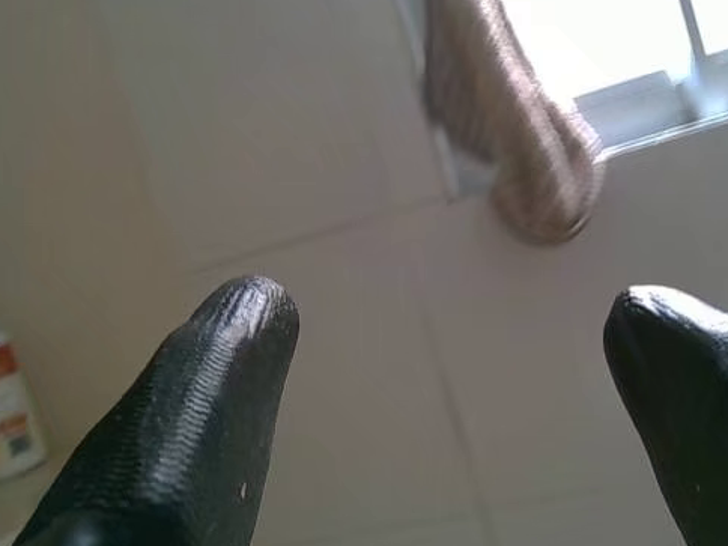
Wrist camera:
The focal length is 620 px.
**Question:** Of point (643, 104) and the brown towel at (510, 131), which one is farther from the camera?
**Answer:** point (643, 104)

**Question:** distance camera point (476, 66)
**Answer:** approximately 41.8 cm

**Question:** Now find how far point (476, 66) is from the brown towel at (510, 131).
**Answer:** approximately 5.2 cm

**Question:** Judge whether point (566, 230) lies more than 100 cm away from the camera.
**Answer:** no

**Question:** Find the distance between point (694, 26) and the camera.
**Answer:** approximately 47.3 cm

